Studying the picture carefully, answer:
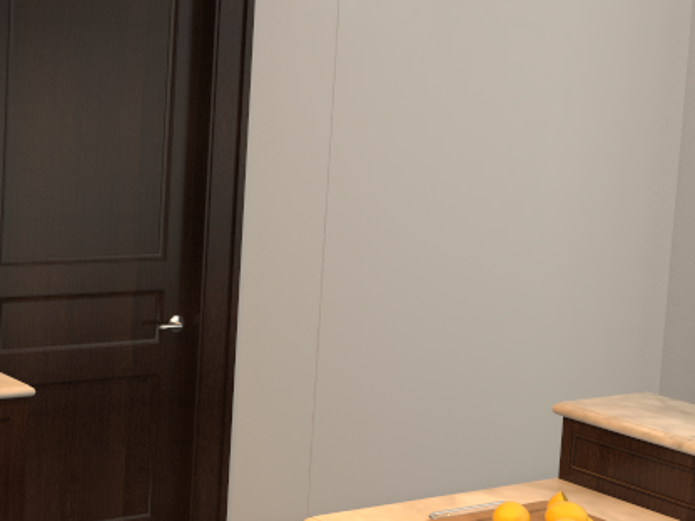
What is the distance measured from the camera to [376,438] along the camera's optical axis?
5.82 m

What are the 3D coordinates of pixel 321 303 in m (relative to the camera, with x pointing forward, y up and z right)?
(5.56, -0.16, -0.10)

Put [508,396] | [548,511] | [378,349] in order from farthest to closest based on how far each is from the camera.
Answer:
[508,396] > [378,349] > [548,511]

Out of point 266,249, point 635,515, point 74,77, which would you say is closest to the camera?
point 635,515

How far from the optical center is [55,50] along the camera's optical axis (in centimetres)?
481

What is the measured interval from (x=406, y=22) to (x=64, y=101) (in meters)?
1.45

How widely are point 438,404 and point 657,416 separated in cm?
257

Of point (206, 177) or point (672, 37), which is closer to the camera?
point (206, 177)

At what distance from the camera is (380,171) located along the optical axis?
18.5 ft

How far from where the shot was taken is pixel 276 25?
5.26 meters

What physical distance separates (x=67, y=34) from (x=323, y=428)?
182 cm

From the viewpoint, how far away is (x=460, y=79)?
5.84 m

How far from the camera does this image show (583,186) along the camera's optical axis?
637 centimetres

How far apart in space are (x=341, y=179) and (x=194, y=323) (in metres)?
0.80

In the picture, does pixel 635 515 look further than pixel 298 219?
No

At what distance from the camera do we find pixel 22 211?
4816 mm

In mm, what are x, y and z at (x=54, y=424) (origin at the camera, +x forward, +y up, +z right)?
(5006, -566, -1006)

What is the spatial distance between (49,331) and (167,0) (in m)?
1.21

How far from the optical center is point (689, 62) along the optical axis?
667 cm

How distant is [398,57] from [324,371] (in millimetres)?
1222

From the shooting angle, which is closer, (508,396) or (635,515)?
(635,515)

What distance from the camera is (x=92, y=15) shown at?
16.0 feet

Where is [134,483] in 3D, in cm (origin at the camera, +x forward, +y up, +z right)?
(525, -80, -76)
